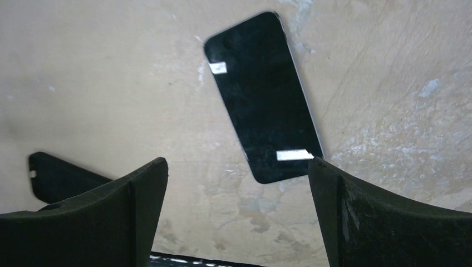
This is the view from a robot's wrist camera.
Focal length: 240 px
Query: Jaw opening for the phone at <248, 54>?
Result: 68 mm
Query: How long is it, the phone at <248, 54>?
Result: 143 mm
